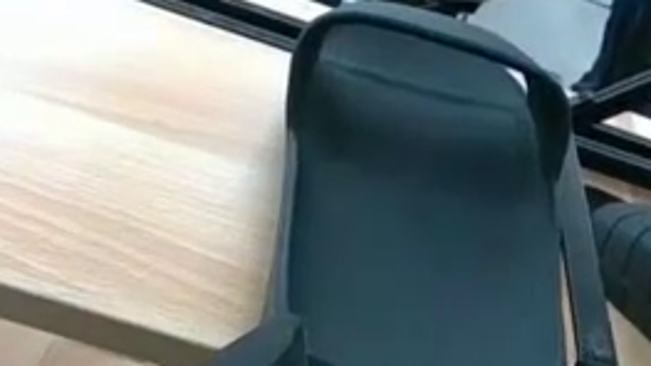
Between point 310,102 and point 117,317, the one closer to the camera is point 117,317.
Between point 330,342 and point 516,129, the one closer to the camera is point 330,342.
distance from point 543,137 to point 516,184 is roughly 32 millimetres
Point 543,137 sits 285 millimetres from the camera.
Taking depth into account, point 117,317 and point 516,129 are 158 millimetres apart.
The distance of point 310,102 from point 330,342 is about 121 millimetres.
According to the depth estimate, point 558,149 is 269 millimetres from the camera.
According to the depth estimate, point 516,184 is 262 millimetres from the camera.
